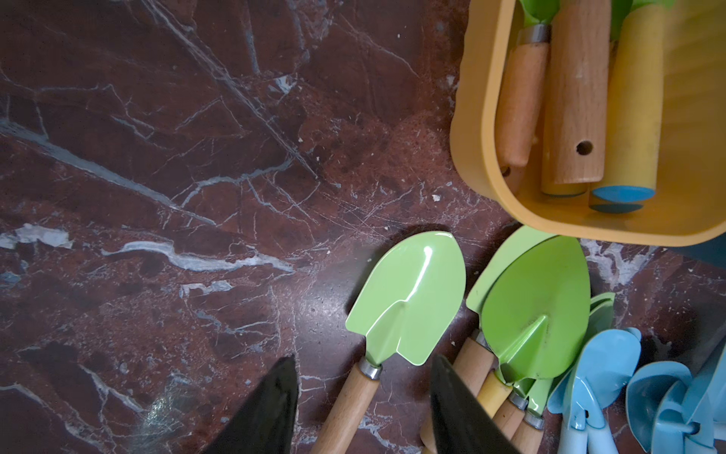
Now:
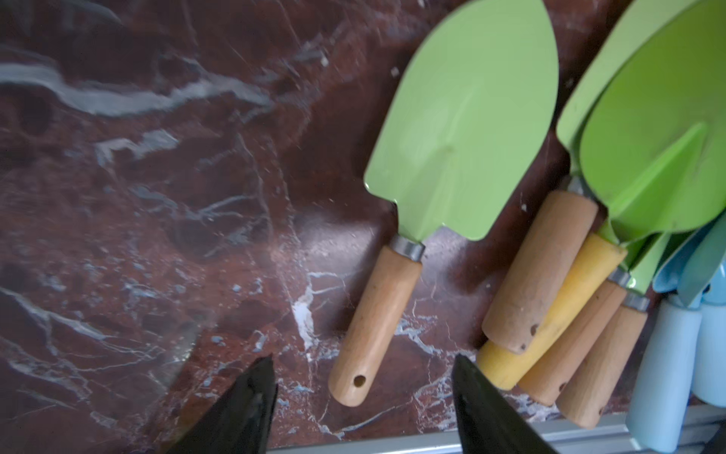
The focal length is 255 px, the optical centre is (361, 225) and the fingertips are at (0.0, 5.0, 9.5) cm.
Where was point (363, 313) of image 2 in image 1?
[335, 414]
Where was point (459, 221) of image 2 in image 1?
[407, 351]
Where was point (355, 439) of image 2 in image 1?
out of view
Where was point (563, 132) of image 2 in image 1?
[471, 304]
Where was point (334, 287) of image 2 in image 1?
[318, 388]
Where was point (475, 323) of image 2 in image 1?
[420, 425]
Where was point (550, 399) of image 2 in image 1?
out of view
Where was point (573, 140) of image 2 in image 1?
[478, 309]
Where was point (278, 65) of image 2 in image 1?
[301, 252]
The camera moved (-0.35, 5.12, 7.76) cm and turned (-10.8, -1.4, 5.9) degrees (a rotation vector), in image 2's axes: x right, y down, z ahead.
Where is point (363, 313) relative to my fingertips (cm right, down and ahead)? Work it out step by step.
Same point in image 1: (335, 414)
Lens distortion: small, but non-square pixels can throw off triangulation
Depth ≈ 13.1 cm
Right of the camera ≈ 0.1 cm
Down from the camera ≈ 4.3 cm
From the fingertips = (right, down, depth) − fingertips = (0.1, 4.3, 13.1) − (0.0, 5.0, 9.5) = (0.1, -0.7, 3.6) cm
Between the fingers? no
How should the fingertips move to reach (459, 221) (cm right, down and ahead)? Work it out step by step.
Same point in image 1: (407, 351)
Lens distortion: small, but non-square pixels can throw off triangulation
Depth ≈ 13.5 cm
Right of the camera = (x − centre x) × depth ÷ focal length = (459 − 361) × 13.5 ÷ 255 = 5.2 cm
Down from the camera = (y − centre y) × depth ÷ focal length = (221 − 225) × 13.5 ÷ 255 = -0.2 cm
From the fingertips = (right, down, depth) − fingertips = (5.2, -0.2, 13.5) − (0.0, 5.0, 9.5) = (5.2, -5.2, 4.0) cm
Between the fingers? no
